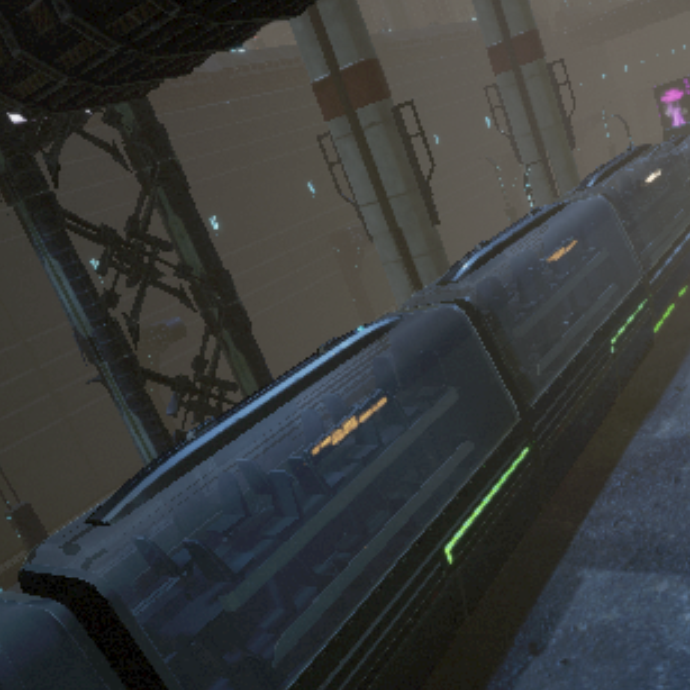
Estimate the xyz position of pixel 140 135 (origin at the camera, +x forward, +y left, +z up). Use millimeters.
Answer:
(14347, 3636, 3923)

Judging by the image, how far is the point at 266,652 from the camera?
11838 millimetres

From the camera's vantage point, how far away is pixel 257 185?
33.6m

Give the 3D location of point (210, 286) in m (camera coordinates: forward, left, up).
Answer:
(15.17, 2.53, 1.19)

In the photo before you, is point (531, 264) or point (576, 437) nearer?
point (576, 437)

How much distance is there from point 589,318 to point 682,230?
8351 millimetres

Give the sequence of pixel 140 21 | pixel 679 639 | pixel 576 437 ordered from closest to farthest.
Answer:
pixel 140 21 < pixel 679 639 < pixel 576 437

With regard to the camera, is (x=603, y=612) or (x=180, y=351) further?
(x=180, y=351)

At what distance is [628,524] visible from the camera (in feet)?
48.1

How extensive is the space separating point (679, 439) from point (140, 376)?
12.4 metres

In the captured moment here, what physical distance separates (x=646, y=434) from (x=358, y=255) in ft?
66.5

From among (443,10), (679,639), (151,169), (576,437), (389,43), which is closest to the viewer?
(679,639)

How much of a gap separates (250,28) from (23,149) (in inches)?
173

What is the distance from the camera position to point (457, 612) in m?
12.5

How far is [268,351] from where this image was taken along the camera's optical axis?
33.1m

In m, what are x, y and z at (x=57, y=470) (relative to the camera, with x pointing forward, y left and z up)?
(26.50, 9.19, -4.14)

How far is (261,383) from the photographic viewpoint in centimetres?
1580

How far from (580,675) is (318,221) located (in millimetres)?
27186

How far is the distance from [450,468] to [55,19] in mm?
8865

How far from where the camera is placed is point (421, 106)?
42.6m

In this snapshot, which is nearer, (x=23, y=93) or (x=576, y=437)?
(x=23, y=93)

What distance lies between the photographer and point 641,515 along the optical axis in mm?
14727

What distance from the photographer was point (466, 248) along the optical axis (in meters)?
44.7
